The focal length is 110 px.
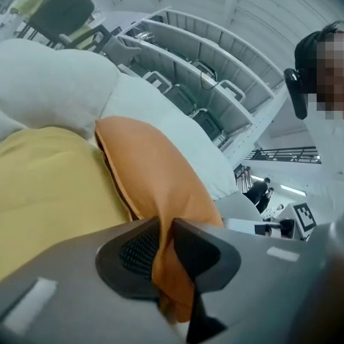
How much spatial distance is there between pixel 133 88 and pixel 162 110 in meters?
0.14

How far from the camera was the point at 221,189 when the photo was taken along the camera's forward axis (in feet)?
1.27

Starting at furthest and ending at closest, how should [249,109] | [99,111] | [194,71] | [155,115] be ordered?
[249,109]
[194,71]
[155,115]
[99,111]

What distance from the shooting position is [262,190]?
9.261 feet

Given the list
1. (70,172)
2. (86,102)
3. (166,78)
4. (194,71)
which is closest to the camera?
(70,172)

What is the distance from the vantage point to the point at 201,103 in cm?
114.3

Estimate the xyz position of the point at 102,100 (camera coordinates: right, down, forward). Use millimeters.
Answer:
(-190, -196, 231)

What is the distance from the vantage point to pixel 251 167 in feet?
16.05

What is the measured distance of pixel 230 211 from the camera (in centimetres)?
33.5

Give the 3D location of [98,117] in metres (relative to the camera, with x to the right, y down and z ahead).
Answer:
(-0.198, -0.146, 0.235)

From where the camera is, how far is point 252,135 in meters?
1.15

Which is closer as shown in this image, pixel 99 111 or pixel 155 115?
pixel 99 111

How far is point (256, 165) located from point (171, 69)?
551.1cm

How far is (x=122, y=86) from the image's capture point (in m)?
0.28

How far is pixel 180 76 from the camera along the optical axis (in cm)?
95.6

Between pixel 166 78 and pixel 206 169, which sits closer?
pixel 206 169

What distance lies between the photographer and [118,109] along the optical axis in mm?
281

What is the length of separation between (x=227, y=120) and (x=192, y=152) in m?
0.95

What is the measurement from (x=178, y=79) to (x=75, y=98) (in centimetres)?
132.0

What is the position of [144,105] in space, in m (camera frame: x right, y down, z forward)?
(-0.094, -0.238, 0.339)

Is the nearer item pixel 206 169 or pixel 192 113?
pixel 206 169

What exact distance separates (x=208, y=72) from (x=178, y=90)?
1.167 ft

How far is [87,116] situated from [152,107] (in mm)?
232
